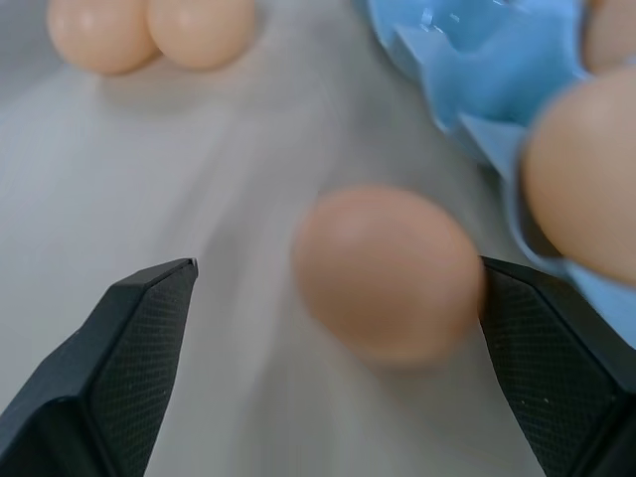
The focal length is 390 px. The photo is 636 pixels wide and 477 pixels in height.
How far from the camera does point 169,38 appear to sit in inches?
6.30

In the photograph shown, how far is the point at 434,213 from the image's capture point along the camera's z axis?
3.58 inches

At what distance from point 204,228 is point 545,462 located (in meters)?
0.112

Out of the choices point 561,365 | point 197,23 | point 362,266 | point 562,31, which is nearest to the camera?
point 561,365

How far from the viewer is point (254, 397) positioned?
4.05 inches

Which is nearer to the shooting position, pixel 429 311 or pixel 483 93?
pixel 429 311

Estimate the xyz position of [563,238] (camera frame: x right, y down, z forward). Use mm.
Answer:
(56, 0, 87)

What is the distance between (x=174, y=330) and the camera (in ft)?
0.284

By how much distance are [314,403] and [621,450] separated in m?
0.064

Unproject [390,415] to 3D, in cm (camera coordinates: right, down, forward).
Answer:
(1.9, 4.3, 9.4)

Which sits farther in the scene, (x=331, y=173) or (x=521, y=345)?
(x=331, y=173)

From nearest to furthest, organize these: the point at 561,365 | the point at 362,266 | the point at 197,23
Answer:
the point at 561,365 < the point at 362,266 < the point at 197,23

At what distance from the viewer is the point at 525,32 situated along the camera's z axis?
12.6 centimetres

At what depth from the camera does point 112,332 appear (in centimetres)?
6.2

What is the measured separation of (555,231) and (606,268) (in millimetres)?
13

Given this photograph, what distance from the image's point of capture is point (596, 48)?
0.379ft

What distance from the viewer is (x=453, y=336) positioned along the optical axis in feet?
0.279

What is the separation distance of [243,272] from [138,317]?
5.7cm

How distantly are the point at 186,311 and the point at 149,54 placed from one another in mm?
145

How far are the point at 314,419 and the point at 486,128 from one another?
86 mm

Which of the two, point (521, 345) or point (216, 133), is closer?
point (521, 345)

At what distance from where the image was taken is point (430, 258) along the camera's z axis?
8.4 centimetres

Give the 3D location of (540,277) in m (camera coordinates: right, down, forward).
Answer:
(0.045, 0.008, 0.077)
